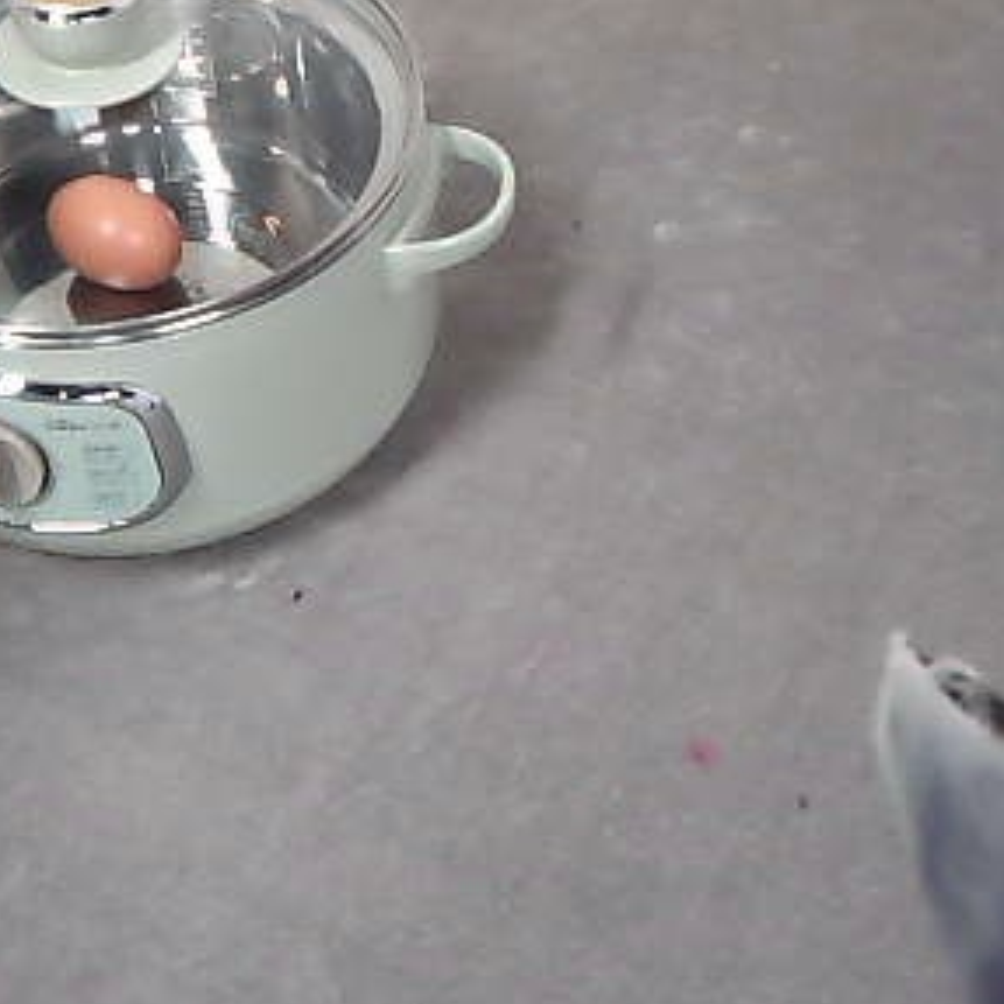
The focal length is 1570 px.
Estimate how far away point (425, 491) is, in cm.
62.6
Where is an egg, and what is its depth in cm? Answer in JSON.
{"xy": [117, 232], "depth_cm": 61.1}
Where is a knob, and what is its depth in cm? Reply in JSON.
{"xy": [1, 467], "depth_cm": 52.8}
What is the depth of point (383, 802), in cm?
53.8
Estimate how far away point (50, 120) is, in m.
0.65
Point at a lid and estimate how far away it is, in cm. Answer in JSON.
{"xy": [232, 40], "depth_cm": 63.2}
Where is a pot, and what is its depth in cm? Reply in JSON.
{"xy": [33, 36], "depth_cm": 53.9}
